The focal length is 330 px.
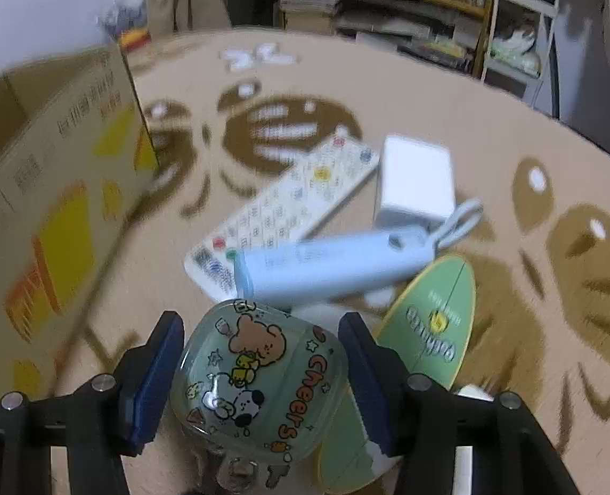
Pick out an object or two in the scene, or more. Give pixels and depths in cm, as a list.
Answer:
- pale blue tube (331, 262): 15.5 cm
- translucent green cartoon-printed case (262, 376): 9.6 cm

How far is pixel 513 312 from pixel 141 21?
1291 millimetres

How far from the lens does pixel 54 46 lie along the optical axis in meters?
0.737

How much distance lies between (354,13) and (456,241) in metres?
1.012

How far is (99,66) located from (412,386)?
0.206 metres

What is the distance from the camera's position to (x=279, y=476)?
119 mm

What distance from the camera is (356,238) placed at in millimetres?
171

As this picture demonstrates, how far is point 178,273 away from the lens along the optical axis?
186mm

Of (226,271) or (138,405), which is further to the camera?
(226,271)

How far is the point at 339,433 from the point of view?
0.120 meters

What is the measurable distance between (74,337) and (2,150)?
183mm

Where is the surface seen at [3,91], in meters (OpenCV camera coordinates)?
(-0.245, -0.130, 0.162)

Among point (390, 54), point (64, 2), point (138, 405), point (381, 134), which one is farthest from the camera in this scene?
point (64, 2)

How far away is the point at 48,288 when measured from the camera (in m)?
0.133

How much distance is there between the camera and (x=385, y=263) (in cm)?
16.7

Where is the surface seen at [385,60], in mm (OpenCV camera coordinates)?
(109, -232, 359)

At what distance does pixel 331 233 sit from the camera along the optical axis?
0.666 feet

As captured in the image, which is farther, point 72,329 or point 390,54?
point 390,54
